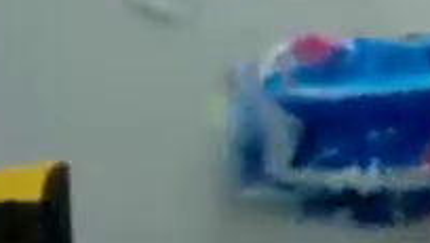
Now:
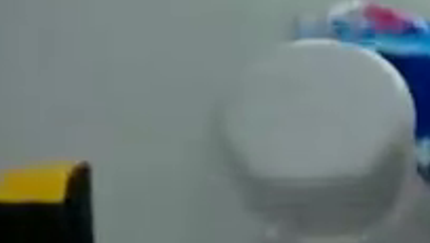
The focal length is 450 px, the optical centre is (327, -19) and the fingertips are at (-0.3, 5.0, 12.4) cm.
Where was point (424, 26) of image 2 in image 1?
[353, 46]
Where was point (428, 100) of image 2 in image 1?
[372, 132]
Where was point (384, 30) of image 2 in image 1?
[315, 65]
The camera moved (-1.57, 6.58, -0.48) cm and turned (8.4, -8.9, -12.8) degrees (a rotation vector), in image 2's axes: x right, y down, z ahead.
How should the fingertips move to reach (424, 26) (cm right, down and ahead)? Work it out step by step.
In image 1: (353, 46)
Lens distortion: small
Without the rotation = (353, 46) rotated by (-8.4, 8.9, 12.8) degrees = (402, 129)
Shift in y = 129 - 26 = 103 px
Pixels from centre = 129 - (-19) = 148 px
Depth = (focal length * move down - pixels from centre * move ahead) / shift = (450 * 6.58 - 148 * (-0.48)) / 103 = (2961 - (-71.04)) / 103 = 3032.04 / 103 = 29.4 cm
Right of the camera ~ 6.5 cm
Down from the camera ~ 3.0 cm
From the fingertips = (right, down, depth) - fingertips = (6.5, 3.0, 29.4) - (-0.3, 5.0, 12.4) = (6.8, -2.0, 17.0) cm
If I closed now, would that point be between the fingertips? no
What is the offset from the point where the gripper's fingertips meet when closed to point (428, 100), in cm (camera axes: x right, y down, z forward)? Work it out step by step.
In image 1: (372, 132)
Lens distortion: small
Without the rotation = (372, 132) rotated by (-8.4, 8.9, 12.8) degrees = (403, 229)
Shift in y = 229 - 100 = 129 px
Pixels from centre = 229 - (-19) = 248 px
Depth = (focal length * move down - pixels from centre * move ahead) / shift = (450 * 6.58 - 248 * (-0.48)) / 129 = (2961 - (-119.04)) / 129 = 3080.04 / 129 = 23.9 cm
Right of the camera ~ 5.6 cm
Down from the camera ~ 6.6 cm
From the fingertips = (right, down, depth) - fingertips = (5.6, 6.6, 23.9) - (-0.3, 5.0, 12.4) = (5.9, 1.6, 11.5) cm
If I closed now, would that point be between the fingertips? no
